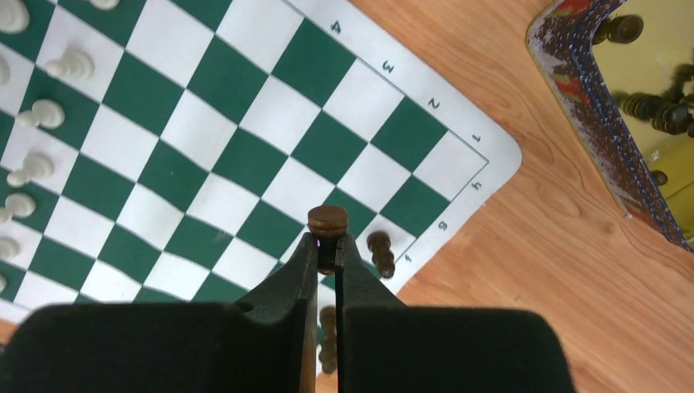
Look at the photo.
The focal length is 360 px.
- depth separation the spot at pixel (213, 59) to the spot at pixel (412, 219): 5.3 cm
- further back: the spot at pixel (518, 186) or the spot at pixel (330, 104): the spot at pixel (518, 186)
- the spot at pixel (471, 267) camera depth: 28.0 cm
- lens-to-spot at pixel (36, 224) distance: 24.2 cm
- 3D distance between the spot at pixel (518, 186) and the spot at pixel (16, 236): 35.4 cm
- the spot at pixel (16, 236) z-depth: 24.5 cm
